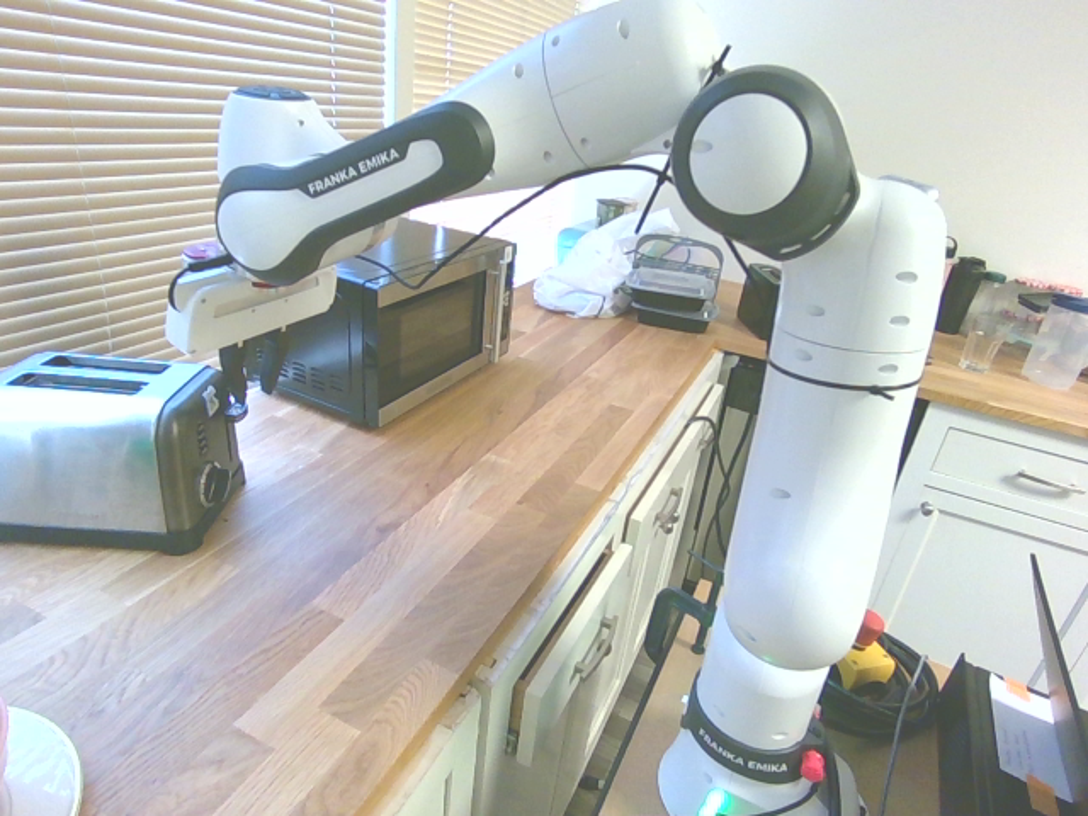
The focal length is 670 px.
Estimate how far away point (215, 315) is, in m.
0.68
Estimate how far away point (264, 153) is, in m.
0.61
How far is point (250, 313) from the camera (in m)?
0.72
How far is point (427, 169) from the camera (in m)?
0.50
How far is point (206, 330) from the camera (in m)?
0.68
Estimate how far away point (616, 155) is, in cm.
51.1
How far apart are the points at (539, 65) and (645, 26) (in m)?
0.08
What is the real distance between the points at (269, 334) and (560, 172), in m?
0.43
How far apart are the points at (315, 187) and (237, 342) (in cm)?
28.2
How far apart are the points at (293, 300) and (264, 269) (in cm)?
21.2
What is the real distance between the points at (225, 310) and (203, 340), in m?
0.04
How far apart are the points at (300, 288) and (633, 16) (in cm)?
47.8
